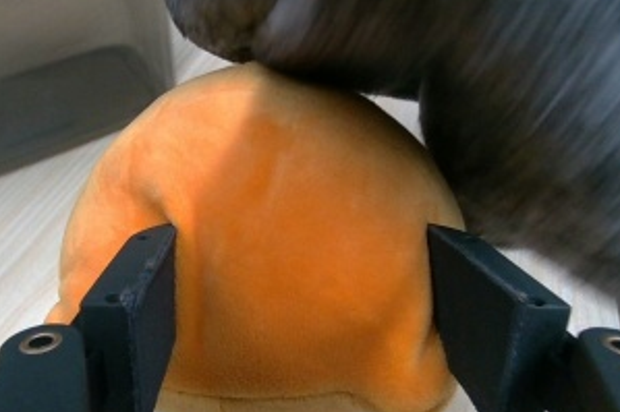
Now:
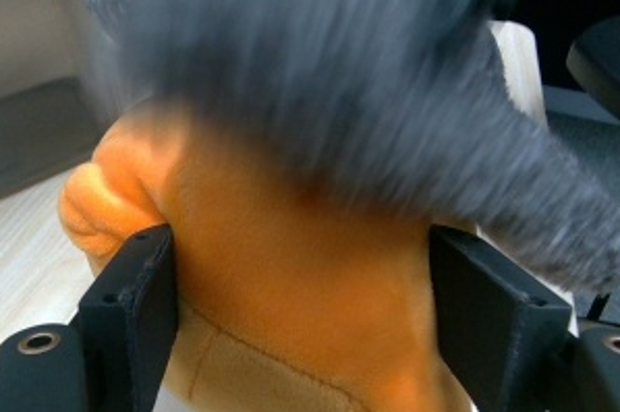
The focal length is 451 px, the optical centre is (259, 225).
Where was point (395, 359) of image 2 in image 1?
hidden
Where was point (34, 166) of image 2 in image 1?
[92, 123]
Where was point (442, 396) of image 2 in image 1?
hidden
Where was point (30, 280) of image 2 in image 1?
hidden
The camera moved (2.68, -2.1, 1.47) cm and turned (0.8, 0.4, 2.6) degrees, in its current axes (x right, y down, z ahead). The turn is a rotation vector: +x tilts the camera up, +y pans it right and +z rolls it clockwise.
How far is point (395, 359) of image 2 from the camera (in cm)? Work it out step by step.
In image 1: hidden, so can't triangulate
Depth by eye: about 8.8 cm
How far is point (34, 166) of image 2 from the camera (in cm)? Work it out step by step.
In image 1: (92, 123)
Lens distortion: small
Without the rotation = (92, 123) rotated by (-0.8, -0.4, -2.6) degrees = (85, 137)
Disparity in x = 85 - 34 = 51 px
Pixels from centre = 85 - 259 = -174 px
Depth = (focal length * move right - pixels from centre * move ahead) / disparity = (451 * 2.68 - (-174) * 1.47) / 51 = (1208.68 - (-255.78)) / 51 = 1464.46 / 51 = 28.7 cm
